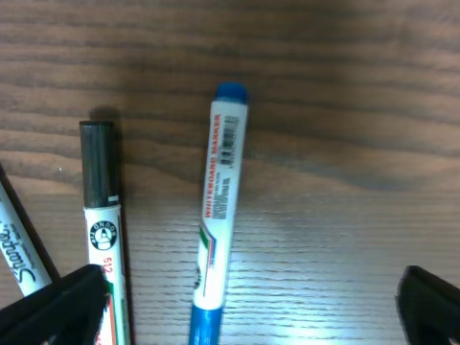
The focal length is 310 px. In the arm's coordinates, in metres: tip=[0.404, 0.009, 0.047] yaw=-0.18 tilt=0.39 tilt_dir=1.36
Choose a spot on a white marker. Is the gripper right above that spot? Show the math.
White marker: at (28, 268)
Spot straight below the gripper: (246, 234)
Error right in the image: about -0.101 m
Error up in the image: about -0.015 m
Image right, in the arm's axes = (cos(yaw), sin(yaw)) = (cos(-0.18), sin(-0.18)) = (0.984, -0.179)
Image up, in the arm's axes = (-sin(yaw), cos(yaw)) = (0.179, 0.984)
Move = error right * image right + error up * image up = -0.101 * (0.984, -0.179) + (-0.015) * (0.179, 0.984) = (-0.102, 0.003) m
New position = tip + move = (0.404, 0.009) + (-0.102, 0.003) = (0.302, 0.012) m
Distance to move = sqrt((-0.102)^2 + 0.003^2) = 0.102 m
Lined up (within 0.02 m)? 0.102 >= 0.02, so no
